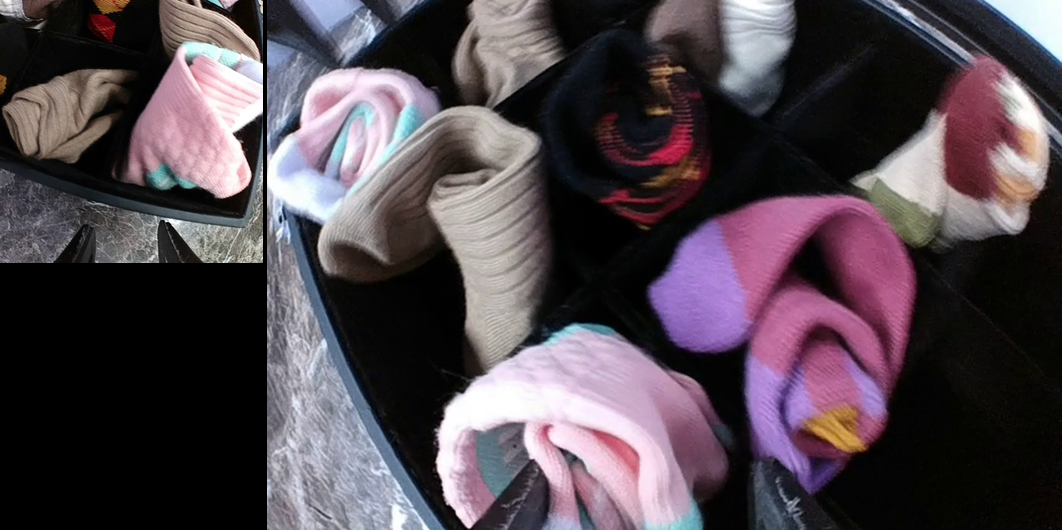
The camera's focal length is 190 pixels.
- Distance from camera: which is greater, the spot at x=259, y=211 or the box wall at x=115, y=192?
A) the spot at x=259, y=211 B) the box wall at x=115, y=192
- A) the spot at x=259, y=211
- What's the distance to the spot at x=79, y=99 from the camera position?
A) 115 mm B) 251 mm
- A) 115 mm
- I'd like the distance from the camera to the spot at x=0, y=228.
A) 204 mm B) 90 mm C) 136 mm D) 60 mm
- C) 136 mm
- Find out if the spot at x=254, y=102 is farther than 200 mm from the camera
A) Yes B) No
- B) No
- Camera distance of the spot at x=248, y=203?
A) 65 mm B) 94 mm C) 45 mm D) 136 mm
- B) 94 mm
